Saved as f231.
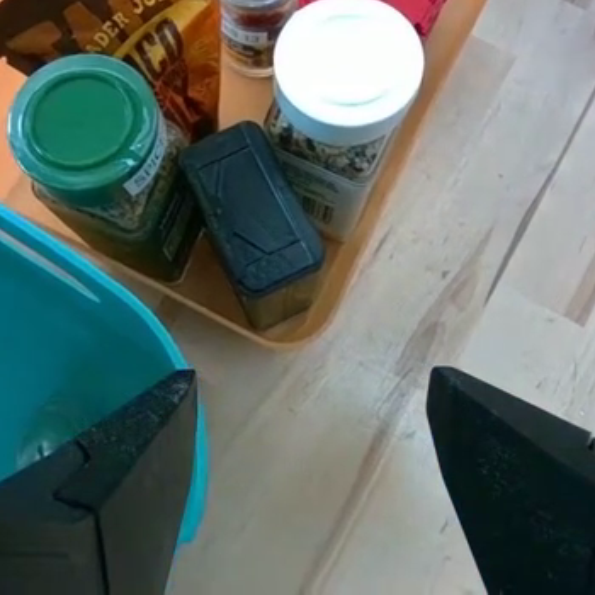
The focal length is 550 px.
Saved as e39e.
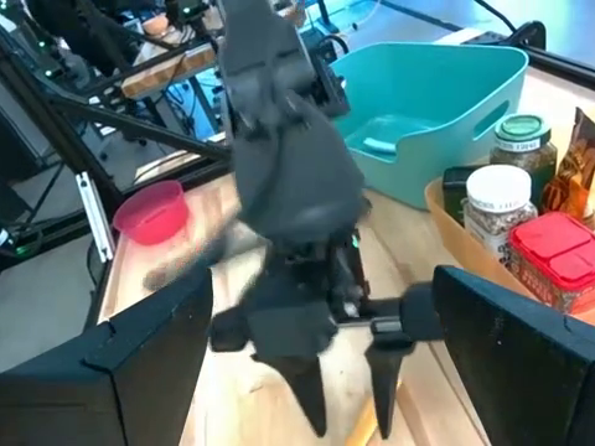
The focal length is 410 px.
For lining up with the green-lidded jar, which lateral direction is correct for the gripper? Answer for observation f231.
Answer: left
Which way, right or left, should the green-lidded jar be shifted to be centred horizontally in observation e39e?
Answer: left
